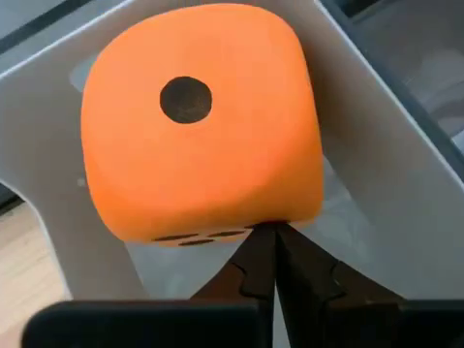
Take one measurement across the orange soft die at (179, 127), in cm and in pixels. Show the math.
Real size: about 7.8 cm
Endpoints: (82, 143), (314, 107)
Apparent size = sqrt((314 - 82)^2 + (143 - 107)^2) = 235 px
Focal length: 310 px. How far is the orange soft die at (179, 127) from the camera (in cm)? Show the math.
Distance = focal length * real size / apparent size = 310 * 7.8 / 235 = 10.3 cm
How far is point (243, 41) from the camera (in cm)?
10.3
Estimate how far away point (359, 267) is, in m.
0.158
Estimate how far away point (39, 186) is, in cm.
12.8
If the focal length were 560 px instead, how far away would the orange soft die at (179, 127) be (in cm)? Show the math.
Distance = focal length * real size / apparent size = 560 * 7.8 / 235 = 18.6 cm
